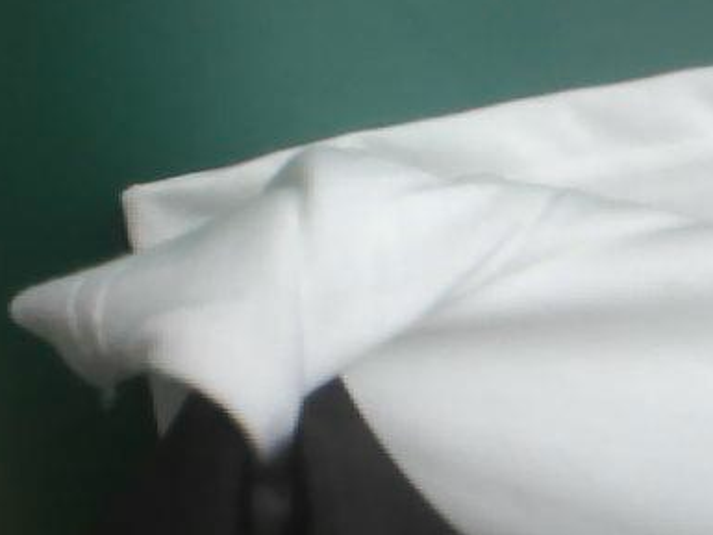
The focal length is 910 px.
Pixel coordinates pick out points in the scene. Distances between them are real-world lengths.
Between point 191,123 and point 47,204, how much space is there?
3.3cm

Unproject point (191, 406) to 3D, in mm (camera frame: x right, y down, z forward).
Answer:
(-18, 15, 101)

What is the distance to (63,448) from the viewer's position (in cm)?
17.6

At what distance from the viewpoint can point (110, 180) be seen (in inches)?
6.97

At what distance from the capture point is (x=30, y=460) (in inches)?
6.93

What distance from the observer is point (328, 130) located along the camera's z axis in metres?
0.182

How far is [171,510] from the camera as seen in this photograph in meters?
0.081

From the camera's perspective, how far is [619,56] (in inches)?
7.46

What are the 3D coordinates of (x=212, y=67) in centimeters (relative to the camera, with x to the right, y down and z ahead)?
(-2.9, -4.0, 18.0)

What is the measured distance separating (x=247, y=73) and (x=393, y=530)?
12.0 cm

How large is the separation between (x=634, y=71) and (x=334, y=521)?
0.138m

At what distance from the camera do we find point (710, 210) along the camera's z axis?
0.175 m

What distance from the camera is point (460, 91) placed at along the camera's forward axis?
0.186 meters

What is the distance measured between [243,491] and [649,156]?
116mm

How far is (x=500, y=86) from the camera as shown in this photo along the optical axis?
0.612 feet

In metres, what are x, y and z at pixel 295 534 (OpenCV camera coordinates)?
(-0.006, 0.027, 0.098)

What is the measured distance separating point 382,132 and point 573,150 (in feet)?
0.117
